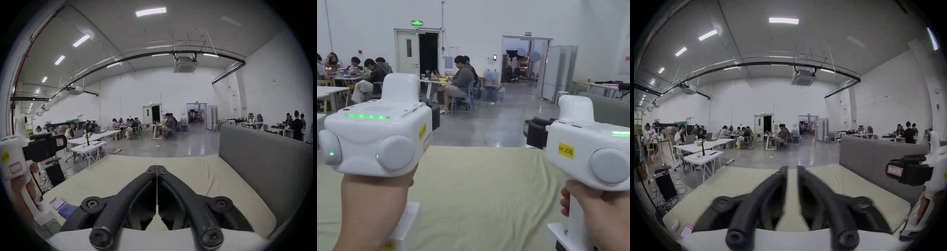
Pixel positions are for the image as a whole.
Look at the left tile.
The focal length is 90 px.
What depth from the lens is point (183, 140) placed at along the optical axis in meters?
4.119

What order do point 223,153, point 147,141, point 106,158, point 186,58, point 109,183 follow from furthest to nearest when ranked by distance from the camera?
point 147,141 → point 186,58 → point 106,158 → point 223,153 → point 109,183

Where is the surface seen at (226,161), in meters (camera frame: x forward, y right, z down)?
(0.958, 0.949, 0.479)

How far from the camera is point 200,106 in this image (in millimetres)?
6820

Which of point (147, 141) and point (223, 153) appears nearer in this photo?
point (223, 153)

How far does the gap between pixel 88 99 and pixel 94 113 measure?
1929 mm

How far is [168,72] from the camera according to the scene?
6578mm

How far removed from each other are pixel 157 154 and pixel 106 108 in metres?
7.216

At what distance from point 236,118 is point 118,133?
8.406 meters

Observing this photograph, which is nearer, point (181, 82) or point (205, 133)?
point (205, 133)

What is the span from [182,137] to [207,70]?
5.944 m

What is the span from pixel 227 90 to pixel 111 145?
9.092 meters

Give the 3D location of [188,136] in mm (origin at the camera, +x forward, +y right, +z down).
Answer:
(4849, 1744, 591)

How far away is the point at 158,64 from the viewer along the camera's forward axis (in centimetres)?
616.9

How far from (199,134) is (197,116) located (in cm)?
253.2

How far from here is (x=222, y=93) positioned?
601.6cm

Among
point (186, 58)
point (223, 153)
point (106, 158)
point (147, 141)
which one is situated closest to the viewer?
point (223, 153)

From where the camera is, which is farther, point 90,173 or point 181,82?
point 181,82

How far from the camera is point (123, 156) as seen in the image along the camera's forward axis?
4.938 ft

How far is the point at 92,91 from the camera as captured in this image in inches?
273.95

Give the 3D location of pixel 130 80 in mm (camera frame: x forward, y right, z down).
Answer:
(7130, -2229, -3910)

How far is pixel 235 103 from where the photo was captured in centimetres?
528.5

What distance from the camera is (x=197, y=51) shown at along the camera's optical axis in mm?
2648
